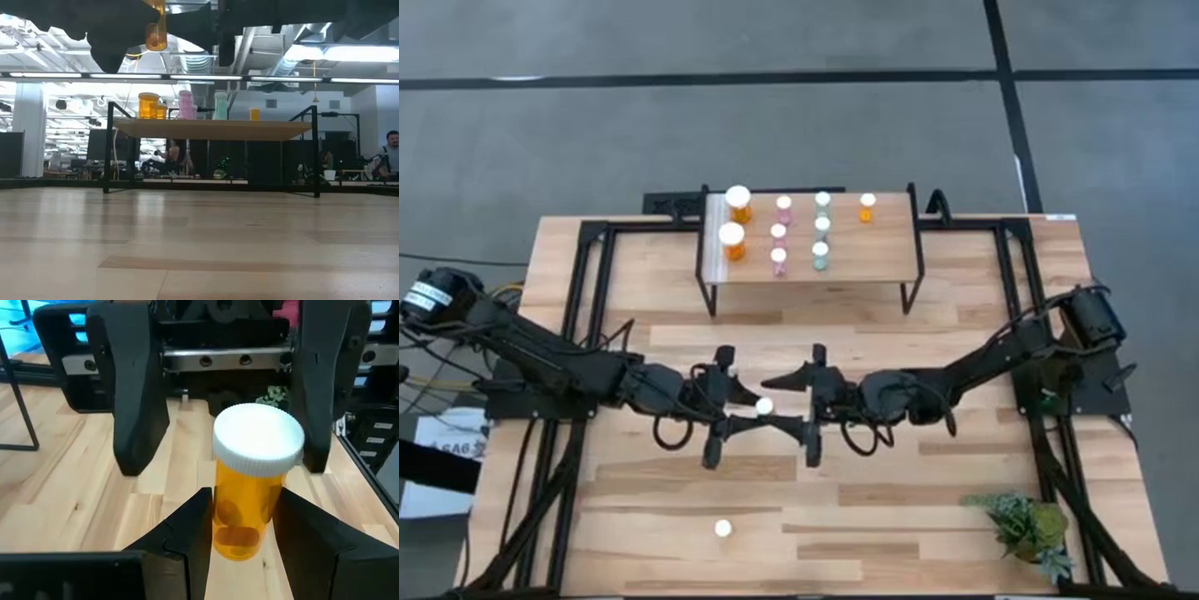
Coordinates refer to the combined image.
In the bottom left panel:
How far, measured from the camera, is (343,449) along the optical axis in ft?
1.615

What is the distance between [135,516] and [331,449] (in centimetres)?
36.9

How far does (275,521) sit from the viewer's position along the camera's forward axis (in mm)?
97

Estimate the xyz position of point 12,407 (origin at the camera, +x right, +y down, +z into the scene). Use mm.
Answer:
(-343, -77, 517)

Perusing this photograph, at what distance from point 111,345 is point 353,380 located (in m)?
0.107

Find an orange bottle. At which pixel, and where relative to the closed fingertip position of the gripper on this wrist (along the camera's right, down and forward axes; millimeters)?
(249,492), offset (-2, -7, -26)

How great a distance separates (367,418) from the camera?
621 millimetres

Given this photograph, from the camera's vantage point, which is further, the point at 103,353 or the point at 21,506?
the point at 21,506

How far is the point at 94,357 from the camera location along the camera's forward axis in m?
0.126

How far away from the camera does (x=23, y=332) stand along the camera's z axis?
332.5cm

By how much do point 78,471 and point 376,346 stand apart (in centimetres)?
38.2

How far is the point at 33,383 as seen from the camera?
60.0 cm

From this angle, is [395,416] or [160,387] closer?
[160,387]

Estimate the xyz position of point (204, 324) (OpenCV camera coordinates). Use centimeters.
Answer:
(0.2, -6.0, 12.9)

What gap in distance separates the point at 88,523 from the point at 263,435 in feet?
0.995

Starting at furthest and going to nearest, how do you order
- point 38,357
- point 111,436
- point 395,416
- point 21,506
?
point 38,357, point 395,416, point 111,436, point 21,506

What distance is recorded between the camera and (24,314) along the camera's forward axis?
135.54 inches

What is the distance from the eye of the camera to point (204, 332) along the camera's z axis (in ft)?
0.432
